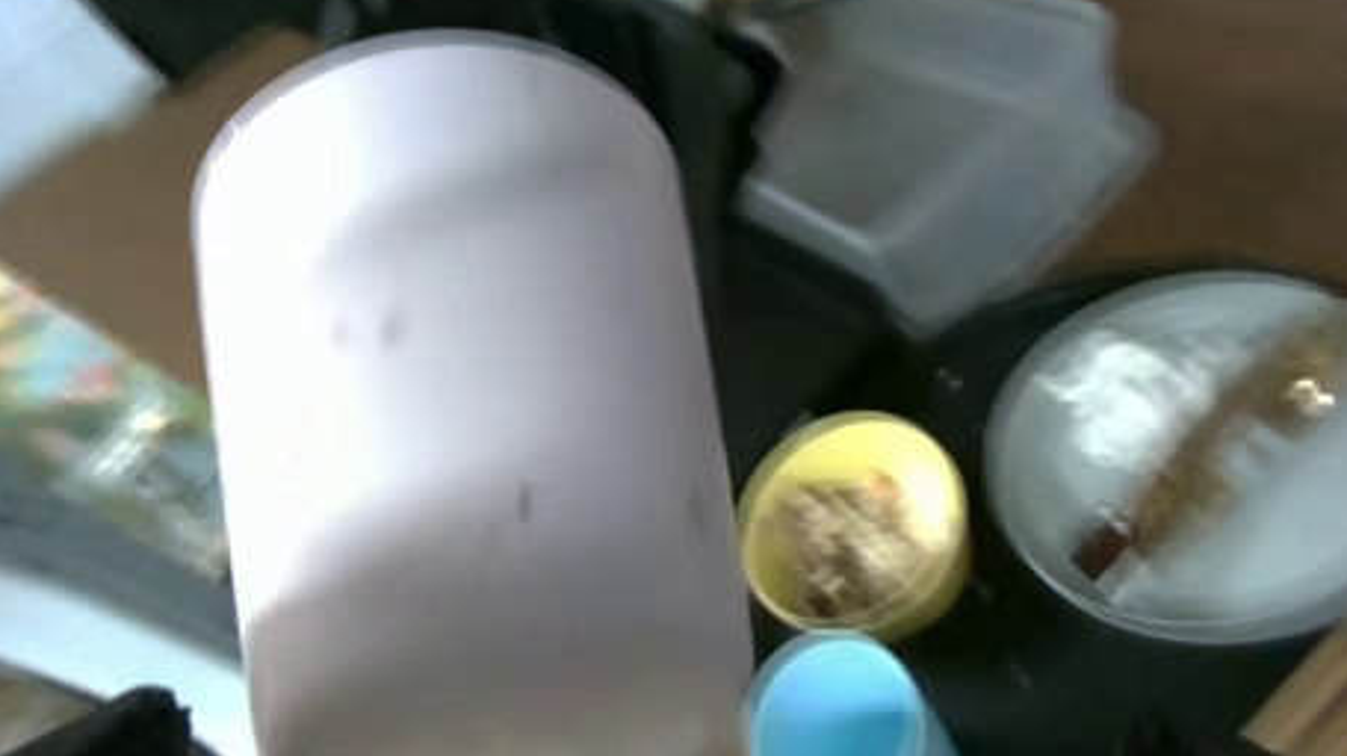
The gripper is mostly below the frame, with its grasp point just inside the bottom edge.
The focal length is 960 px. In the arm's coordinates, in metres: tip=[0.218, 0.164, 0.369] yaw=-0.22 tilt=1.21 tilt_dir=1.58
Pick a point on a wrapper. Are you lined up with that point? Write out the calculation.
Wrapper: pixel (1188, 479)
Going straight down, the gripper lands: below the image
Offset right in the image ≈ 0.070 m
Offset up in the image ≈ 0.215 m
Image right, in the arm's axes = (cos(yaw), sin(yaw)) = (cos(-0.22), sin(-0.22)) = (0.976, -0.218)
Image up, in the arm's axes = (-sin(yaw), cos(yaw)) = (0.218, 0.976)
Move = offset right × image right + offset up × image up = 0.070 × (0.976, -0.218) + 0.215 × (0.218, 0.976) = (0.115, 0.195) m
Target = tip + move = (0.218, 0.164) + (0.115, 0.195) = (0.333, 0.359) m
Distance to move = √(0.115² + 0.195²) = 0.226 m
Lined up (within 0.02 m)? 0.226 ≥ 0.02, so no
